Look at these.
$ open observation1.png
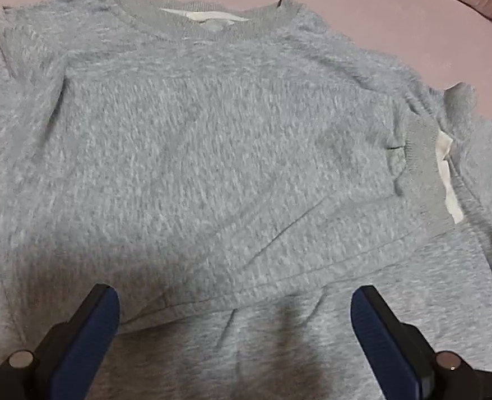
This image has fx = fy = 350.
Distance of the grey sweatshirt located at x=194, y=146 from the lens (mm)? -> The camera is 189 millimeters from the grey sweatshirt located at x=194, y=146.
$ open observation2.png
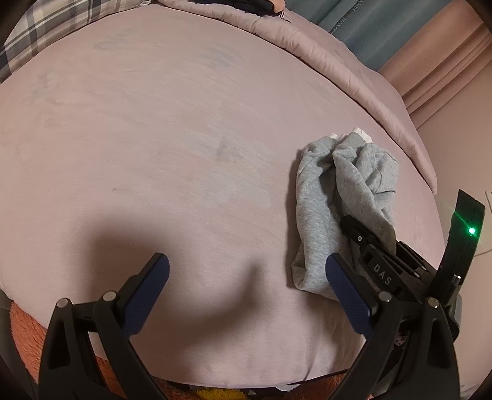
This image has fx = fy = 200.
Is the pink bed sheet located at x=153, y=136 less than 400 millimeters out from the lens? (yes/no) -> yes
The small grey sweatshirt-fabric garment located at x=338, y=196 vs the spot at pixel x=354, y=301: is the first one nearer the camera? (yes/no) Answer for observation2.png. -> no
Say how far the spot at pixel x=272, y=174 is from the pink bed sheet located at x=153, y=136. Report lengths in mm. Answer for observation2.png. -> Just about 143 millimeters.
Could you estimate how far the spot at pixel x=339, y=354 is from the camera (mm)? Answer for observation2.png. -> The depth is 163 millimeters.
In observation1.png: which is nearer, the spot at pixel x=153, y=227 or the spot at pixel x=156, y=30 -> The nearer one is the spot at pixel x=153, y=227.
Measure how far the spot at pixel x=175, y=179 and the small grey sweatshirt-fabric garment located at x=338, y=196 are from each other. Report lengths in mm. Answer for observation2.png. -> approx 181 millimeters
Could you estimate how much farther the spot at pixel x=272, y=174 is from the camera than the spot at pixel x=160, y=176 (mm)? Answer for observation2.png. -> Roughly 59 millimeters farther from the camera.
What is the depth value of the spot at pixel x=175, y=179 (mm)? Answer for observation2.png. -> Estimated at 178 millimeters.
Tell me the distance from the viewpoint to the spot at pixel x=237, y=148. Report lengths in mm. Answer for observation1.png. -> Close to 197 millimeters.
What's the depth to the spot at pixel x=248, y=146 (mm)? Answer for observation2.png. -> 234 millimeters.
